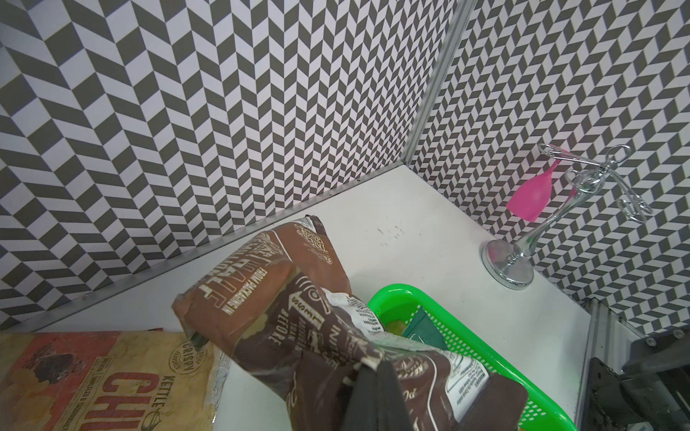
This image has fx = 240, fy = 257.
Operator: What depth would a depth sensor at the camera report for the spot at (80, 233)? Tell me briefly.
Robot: Estimated at 31.9 cm.
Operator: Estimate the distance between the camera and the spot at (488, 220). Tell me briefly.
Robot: 75.4 cm or so.
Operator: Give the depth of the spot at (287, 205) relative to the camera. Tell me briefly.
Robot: The spot at (287, 205) sits about 58.4 cm away.
